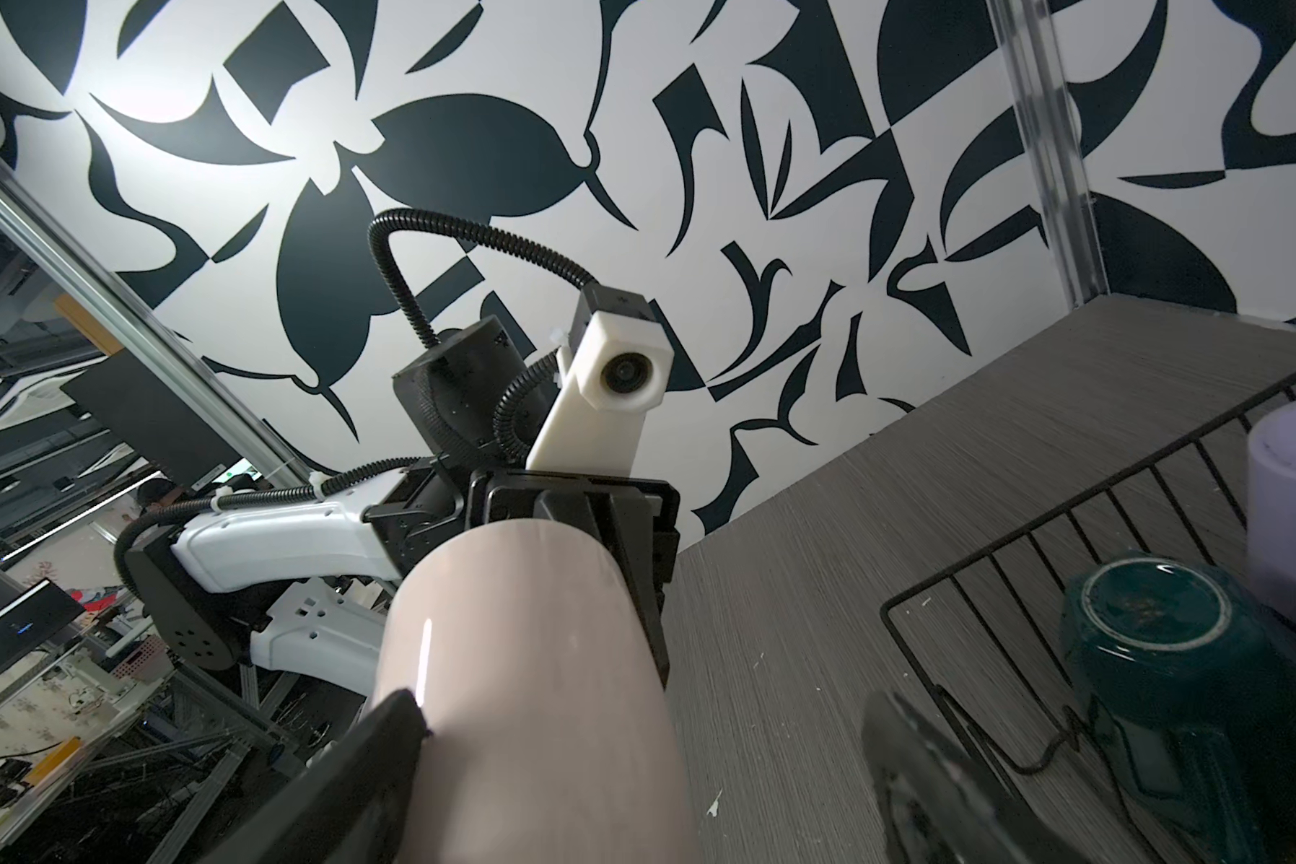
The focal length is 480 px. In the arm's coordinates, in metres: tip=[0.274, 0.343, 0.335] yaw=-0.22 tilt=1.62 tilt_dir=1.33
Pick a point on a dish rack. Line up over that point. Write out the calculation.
Dish rack: at (1082, 808)
Going straight down, the gripper lands at: (679, 760)
Error right in the picture: about 0.106 m
Error up in the picture: about 0.107 m, ignoring height (the point only appears below the landing spot because of the viewpoint)
Picture right, in the arm's axes = (cos(yaw), sin(yaw)) = (cos(-0.22), sin(-0.22)) = (0.976, -0.218)
Picture up, in the arm's axes = (-sin(yaw), cos(yaw)) = (0.218, 0.976)
Move = error right * picture right + error up * picture up = 0.106 * (0.976, -0.218) + 0.107 * (0.218, 0.976) = (0.127, 0.081) m
Goal = tip + move = (0.274, 0.343) + (0.127, 0.081) = (0.401, 0.424) m
Length of the move = sqrt(0.127^2 + 0.081^2) = 0.151 m
Lined up before moving (within 0.02 m)? 0.151 >= 0.02, so no
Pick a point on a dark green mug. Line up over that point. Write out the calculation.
Dark green mug: at (1202, 703)
Going straight down, the gripper lands at: (679, 760)
Error right in the picture: about 0.148 m
Error up in the picture: about 0.071 m
Picture right, in the arm's axes = (cos(yaw), sin(yaw)) = (cos(-0.22), sin(-0.22)) = (0.976, -0.218)
Picture up, in the arm's axes = (-sin(yaw), cos(yaw)) = (0.218, 0.976)
Move = error right * picture right + error up * picture up = 0.148 * (0.976, -0.218) + 0.071 * (0.218, 0.976) = (0.160, 0.037) m
Goal = tip + move = (0.274, 0.343) + (0.160, 0.037) = (0.434, 0.380) m
Length of the move = sqrt(0.160^2 + 0.037^2) = 0.164 m
Lined up before moving (within 0.02 m)? 0.164 >= 0.02, so no
